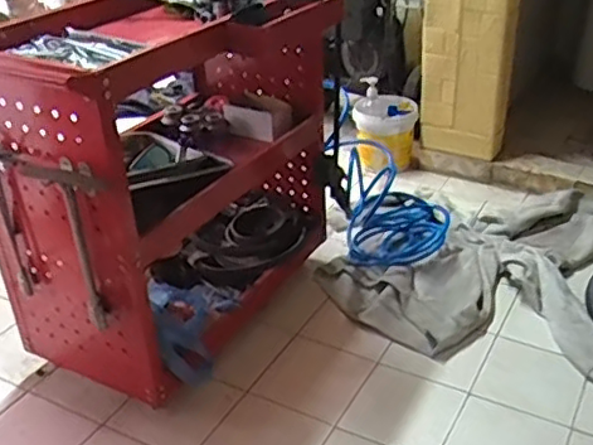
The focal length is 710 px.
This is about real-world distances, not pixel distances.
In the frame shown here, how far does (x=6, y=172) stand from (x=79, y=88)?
330mm

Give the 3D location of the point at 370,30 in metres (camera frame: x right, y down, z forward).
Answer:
(0.258, -0.664, 2.439)

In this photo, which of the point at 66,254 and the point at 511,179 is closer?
the point at 66,254

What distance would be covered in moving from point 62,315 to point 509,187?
5.121ft

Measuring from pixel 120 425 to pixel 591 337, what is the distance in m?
1.04

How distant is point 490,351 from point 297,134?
683 millimetres

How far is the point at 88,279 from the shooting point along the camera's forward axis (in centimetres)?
125.8

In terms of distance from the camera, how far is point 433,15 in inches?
87.59

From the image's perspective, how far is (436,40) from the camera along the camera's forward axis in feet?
7.38

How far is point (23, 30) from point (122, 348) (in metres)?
0.66

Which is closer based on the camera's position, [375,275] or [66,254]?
[66,254]

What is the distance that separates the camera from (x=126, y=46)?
1.30 metres

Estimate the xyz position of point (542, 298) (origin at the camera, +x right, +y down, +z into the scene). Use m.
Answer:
(0.606, 0.186, 1.738)

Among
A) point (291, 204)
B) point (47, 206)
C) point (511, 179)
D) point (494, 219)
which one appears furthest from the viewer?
point (511, 179)

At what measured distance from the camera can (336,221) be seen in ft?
6.80

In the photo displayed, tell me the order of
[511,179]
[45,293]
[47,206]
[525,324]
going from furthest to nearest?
[511,179]
[525,324]
[45,293]
[47,206]

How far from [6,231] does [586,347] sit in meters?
1.24

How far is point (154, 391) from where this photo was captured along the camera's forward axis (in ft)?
4.54

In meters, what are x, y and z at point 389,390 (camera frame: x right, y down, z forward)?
(0.199, 0.356, 1.513)

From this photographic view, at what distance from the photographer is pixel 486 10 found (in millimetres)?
2104

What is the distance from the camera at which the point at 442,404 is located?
1.46 m

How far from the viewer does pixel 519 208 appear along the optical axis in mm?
2150

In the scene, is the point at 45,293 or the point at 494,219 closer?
the point at 45,293
